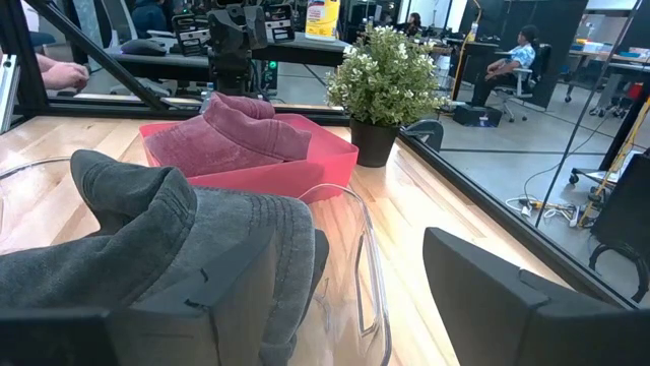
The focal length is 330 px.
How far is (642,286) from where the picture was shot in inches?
60.16

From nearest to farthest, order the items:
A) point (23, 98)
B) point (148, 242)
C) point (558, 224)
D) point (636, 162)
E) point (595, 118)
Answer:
point (148, 242)
point (23, 98)
point (636, 162)
point (558, 224)
point (595, 118)

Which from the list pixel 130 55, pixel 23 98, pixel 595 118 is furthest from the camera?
pixel 595 118

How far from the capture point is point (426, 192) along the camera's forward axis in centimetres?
51.7

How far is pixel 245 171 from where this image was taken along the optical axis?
1.197 feet

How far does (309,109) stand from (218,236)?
0.653 meters

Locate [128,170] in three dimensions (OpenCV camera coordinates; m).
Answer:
(-0.128, -0.010, 0.215)

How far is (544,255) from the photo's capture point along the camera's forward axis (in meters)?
0.389

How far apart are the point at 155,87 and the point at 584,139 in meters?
5.250

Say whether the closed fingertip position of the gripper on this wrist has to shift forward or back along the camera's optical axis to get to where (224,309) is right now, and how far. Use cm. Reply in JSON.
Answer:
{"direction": "back", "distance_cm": 4.8}

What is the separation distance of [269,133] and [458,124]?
4441mm

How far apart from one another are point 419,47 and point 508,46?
16.840 feet

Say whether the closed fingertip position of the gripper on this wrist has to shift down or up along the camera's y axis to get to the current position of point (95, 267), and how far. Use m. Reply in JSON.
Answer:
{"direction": "down", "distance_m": 0.021}

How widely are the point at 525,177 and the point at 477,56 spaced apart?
2.177 meters

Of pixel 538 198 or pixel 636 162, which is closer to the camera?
pixel 636 162

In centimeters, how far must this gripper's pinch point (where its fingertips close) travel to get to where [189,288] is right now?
5.8

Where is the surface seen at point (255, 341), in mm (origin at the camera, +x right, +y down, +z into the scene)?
(-17, 39, 82)

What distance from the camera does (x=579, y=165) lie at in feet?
11.338

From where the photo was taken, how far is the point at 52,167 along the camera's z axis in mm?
461

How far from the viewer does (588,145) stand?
4.061m

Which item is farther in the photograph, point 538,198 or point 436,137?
point 538,198

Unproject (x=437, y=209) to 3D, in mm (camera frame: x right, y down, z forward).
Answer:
(165, 34, 471)

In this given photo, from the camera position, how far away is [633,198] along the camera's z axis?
1813 millimetres

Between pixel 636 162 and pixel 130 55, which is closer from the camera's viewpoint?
pixel 130 55

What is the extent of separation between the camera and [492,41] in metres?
4.578

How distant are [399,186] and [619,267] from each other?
1978mm

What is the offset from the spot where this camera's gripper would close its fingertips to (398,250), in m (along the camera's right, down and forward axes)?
(0.077, 0.056, 0.268)
